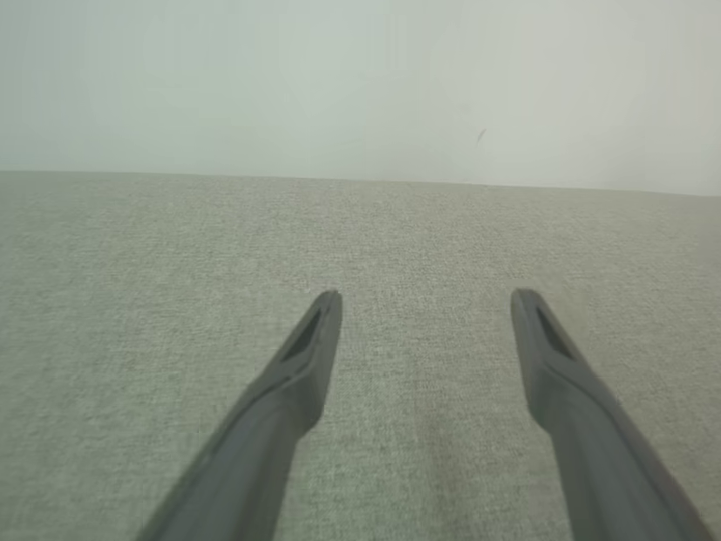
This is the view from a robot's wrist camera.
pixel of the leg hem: Leg hem not visible
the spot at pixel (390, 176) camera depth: 52.9 cm
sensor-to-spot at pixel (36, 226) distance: 25.2 cm
